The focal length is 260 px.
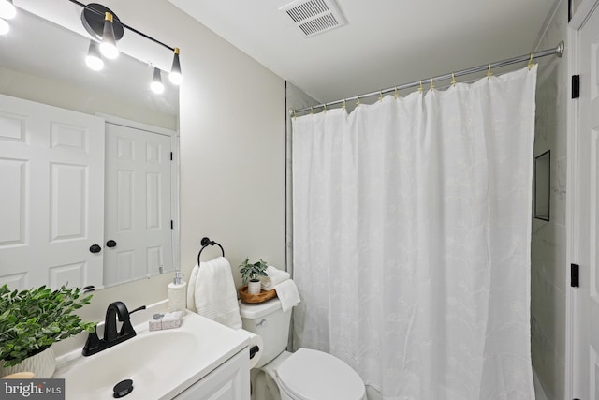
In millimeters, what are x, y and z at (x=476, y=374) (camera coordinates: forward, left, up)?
(1425, -972, -954)

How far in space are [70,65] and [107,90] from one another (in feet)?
0.43

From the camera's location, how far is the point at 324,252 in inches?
77.0

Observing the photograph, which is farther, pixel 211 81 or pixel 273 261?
pixel 273 261

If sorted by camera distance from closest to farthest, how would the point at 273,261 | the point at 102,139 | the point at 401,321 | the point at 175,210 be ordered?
1. the point at 102,139
2. the point at 175,210
3. the point at 401,321
4. the point at 273,261

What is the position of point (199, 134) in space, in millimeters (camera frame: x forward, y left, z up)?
(1455, 558, 367)

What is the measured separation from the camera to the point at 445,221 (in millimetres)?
1521

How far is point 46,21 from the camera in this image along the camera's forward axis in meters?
0.95

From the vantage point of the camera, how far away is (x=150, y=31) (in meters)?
1.24

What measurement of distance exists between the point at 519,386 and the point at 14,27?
2.66 meters

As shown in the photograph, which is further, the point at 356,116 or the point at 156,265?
the point at 356,116

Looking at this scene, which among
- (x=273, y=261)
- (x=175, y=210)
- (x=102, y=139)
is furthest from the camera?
(x=273, y=261)

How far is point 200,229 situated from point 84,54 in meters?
0.91

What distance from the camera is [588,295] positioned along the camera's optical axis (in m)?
1.03

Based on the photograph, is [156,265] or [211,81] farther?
[211,81]

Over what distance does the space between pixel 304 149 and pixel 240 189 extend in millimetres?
646

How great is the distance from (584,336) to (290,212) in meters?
1.72

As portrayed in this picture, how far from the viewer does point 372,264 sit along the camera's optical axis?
1752 mm

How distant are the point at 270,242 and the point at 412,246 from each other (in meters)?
0.99

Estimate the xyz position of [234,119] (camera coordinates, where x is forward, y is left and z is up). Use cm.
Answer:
(167, 42, 52)

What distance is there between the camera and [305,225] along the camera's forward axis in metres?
2.05

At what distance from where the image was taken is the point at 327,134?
1.94 metres

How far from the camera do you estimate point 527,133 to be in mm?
1327
